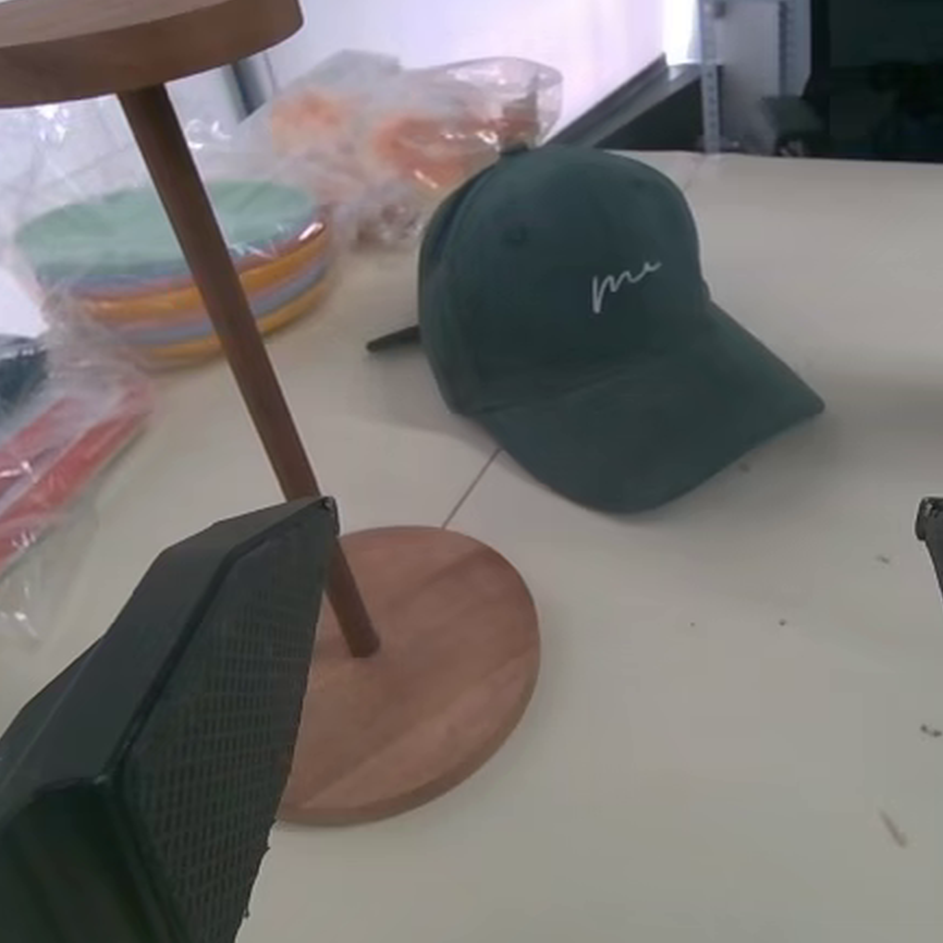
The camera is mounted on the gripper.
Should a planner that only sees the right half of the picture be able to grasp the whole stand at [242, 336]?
no

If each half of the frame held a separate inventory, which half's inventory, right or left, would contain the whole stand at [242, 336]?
left

